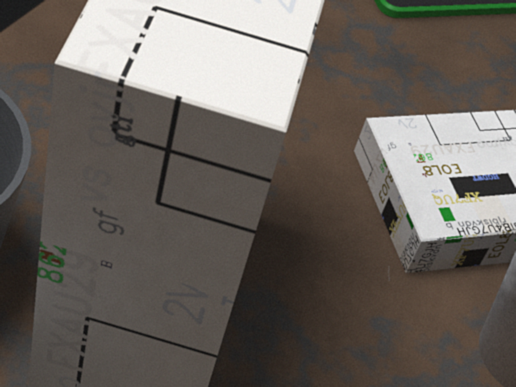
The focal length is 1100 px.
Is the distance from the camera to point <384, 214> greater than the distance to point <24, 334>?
yes
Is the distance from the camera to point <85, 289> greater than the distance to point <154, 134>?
yes
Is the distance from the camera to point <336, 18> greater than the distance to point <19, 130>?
yes
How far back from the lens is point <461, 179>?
It's roughly 53.4 cm from the lens.
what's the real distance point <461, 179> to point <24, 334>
Roughly 22.0 cm.
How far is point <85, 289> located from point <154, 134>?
Around 7.3 cm.
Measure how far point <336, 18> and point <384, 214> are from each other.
Approximately 15.2 cm.
